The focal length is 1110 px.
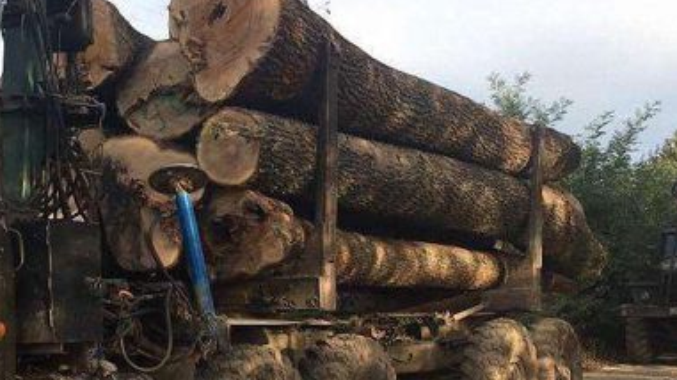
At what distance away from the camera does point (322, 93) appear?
7.94 m

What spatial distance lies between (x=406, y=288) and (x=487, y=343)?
2.93 ft

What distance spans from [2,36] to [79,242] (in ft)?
4.09

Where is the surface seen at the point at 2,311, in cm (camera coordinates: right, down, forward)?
(-156, 57, 504)

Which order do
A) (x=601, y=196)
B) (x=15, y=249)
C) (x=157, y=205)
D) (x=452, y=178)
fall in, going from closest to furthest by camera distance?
(x=15, y=249), (x=157, y=205), (x=452, y=178), (x=601, y=196)

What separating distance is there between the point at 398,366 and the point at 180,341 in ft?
9.28

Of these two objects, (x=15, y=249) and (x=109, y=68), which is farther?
(x=109, y=68)

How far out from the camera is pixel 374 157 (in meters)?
8.60

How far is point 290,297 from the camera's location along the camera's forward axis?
7.64 meters

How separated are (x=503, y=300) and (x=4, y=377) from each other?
6321 millimetres

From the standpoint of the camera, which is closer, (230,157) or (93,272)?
(93,272)

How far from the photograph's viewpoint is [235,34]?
7.35 m

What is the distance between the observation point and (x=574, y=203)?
1281 cm

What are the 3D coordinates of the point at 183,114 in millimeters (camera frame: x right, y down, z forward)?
(-1021, -499, 7269)

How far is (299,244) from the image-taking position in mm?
7500

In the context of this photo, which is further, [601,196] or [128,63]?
[601,196]

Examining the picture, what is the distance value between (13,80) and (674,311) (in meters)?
16.3

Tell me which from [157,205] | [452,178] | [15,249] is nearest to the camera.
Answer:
[15,249]

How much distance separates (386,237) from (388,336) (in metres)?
0.94

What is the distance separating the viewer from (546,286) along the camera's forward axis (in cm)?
1253

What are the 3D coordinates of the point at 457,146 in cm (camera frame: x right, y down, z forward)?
(106, -39, 1004)

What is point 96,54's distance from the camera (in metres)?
7.13

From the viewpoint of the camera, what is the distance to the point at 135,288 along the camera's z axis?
6411 millimetres
